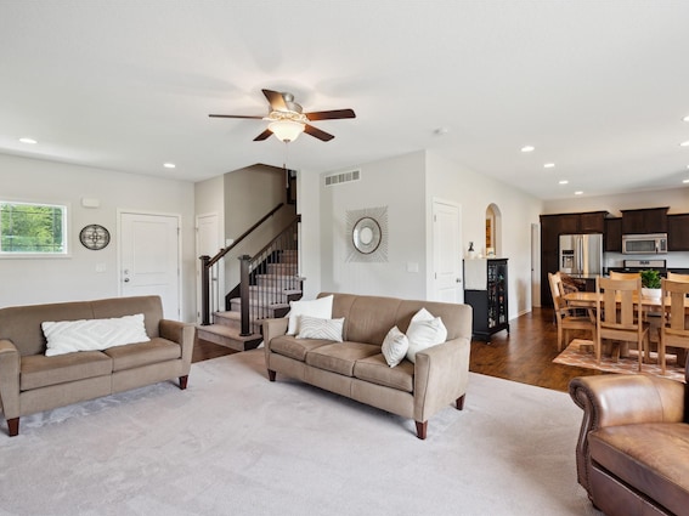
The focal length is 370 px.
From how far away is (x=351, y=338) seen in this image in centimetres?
370

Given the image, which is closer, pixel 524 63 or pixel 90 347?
pixel 524 63

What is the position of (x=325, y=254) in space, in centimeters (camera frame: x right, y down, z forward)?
(-31, -6, 606)

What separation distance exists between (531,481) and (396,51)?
280 centimetres

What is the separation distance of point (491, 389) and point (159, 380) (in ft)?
10.3

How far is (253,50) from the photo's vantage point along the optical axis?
2459mm

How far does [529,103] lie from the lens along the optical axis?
325 centimetres

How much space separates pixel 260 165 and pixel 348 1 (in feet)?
18.2

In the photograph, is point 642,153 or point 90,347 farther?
point 642,153

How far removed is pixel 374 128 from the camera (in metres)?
3.92

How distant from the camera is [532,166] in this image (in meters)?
5.65

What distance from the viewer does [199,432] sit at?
2.76 metres

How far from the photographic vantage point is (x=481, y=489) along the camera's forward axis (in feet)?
6.60

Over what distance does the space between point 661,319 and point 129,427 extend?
204 inches

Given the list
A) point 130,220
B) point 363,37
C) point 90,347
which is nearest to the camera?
point 363,37

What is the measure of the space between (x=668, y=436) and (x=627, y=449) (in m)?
0.27

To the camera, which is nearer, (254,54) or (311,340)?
(254,54)

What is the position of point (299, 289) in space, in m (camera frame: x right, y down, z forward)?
(-0.74, 0.53, 6.18)

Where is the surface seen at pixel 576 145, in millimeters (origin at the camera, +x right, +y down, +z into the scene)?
(2922, -1418, 4480)

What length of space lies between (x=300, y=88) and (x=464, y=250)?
379 centimetres

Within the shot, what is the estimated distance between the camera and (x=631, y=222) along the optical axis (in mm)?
7657

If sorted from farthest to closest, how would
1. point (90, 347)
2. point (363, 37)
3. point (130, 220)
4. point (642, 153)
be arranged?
point (130, 220), point (642, 153), point (90, 347), point (363, 37)

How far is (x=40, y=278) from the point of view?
5.38m
